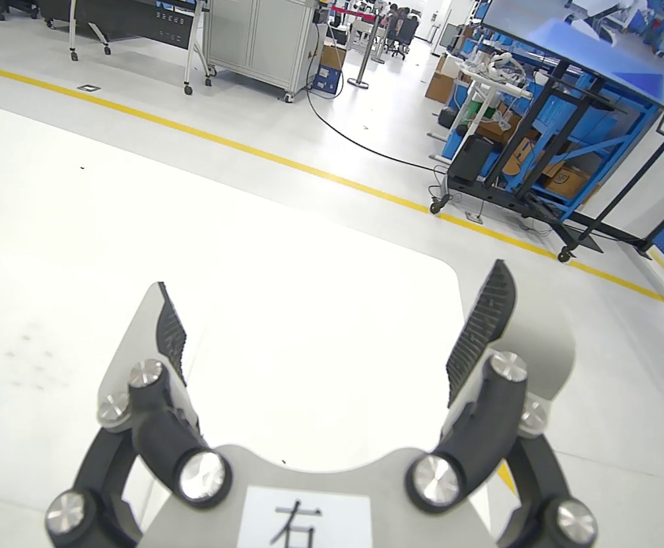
lens-to-spot at column 158, row 35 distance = 2.39 m
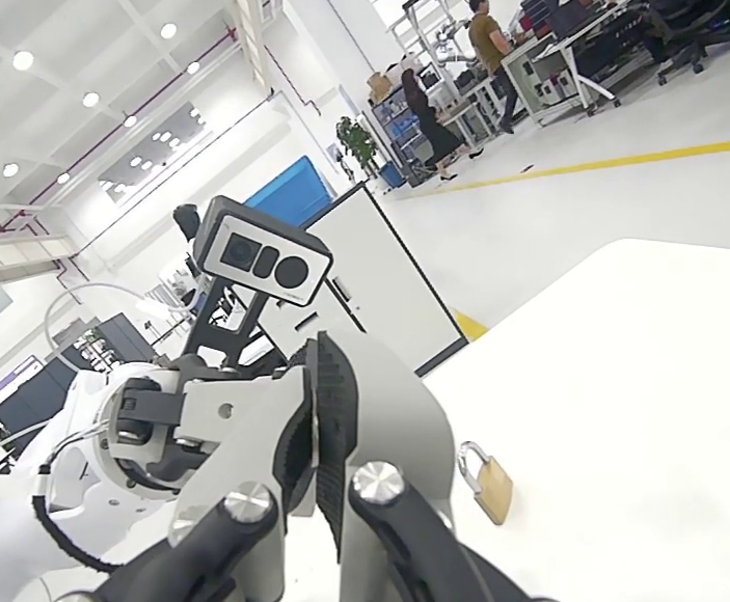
lens-to-spot at column 682, row 26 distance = 4.29 m
